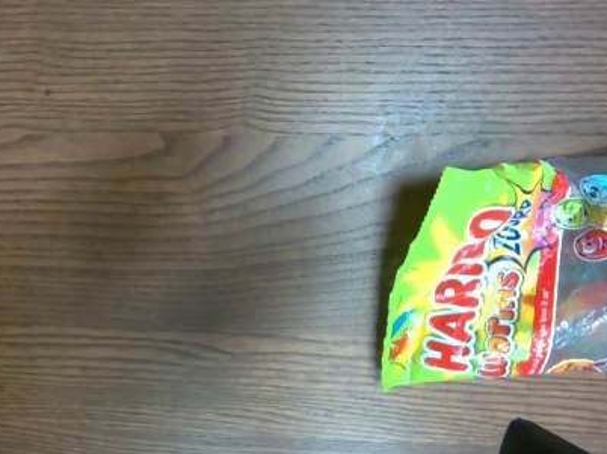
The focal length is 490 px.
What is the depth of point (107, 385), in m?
0.326
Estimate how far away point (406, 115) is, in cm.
27.6
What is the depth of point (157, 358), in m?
0.319
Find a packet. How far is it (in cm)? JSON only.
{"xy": [535, 276], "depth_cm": 26.5}
